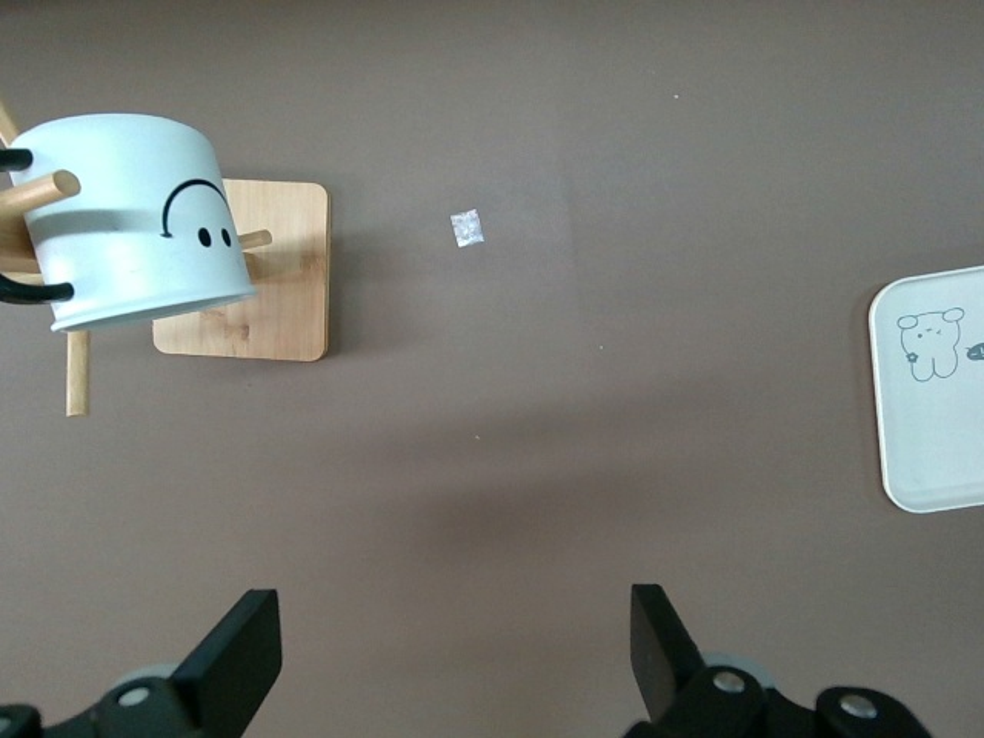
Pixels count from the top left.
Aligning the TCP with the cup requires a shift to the left.
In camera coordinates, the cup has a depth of 0.266 metres.
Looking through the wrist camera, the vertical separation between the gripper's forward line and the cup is 0.111 metres up.
